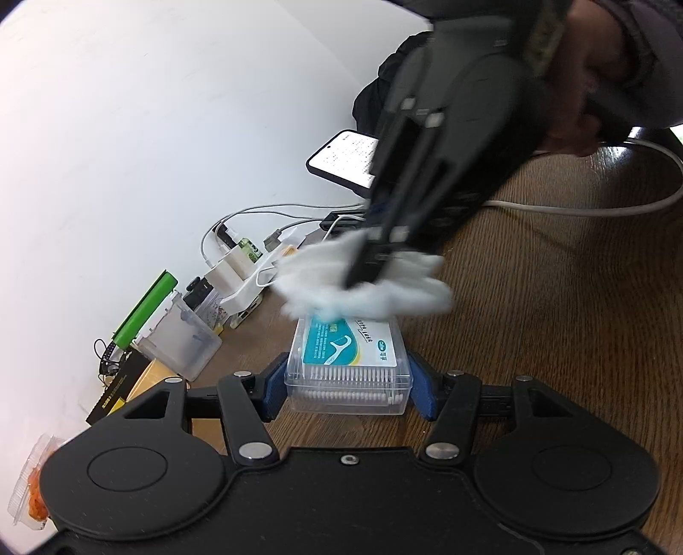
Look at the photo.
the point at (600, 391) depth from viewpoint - 84 millimeters
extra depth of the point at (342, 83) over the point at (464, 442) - 925 millimeters
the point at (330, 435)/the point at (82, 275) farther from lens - the point at (82, 275)
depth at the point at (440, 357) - 162 millimeters
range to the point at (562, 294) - 129 millimeters
